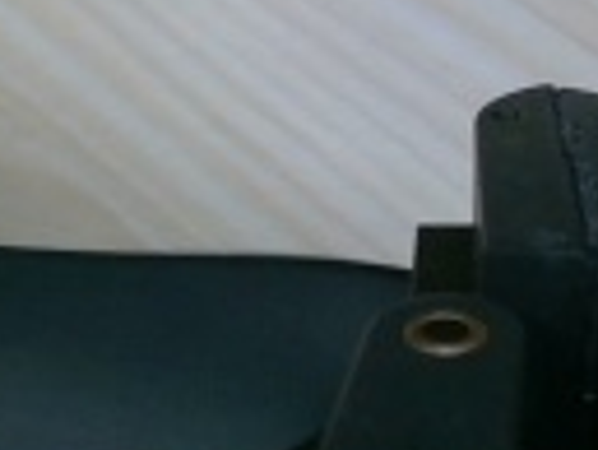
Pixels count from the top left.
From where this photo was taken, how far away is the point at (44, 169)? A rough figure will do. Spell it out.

twenty-two centimetres

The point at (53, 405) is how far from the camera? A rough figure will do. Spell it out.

nineteen centimetres

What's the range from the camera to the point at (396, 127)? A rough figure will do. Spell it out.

twenty-two centimetres

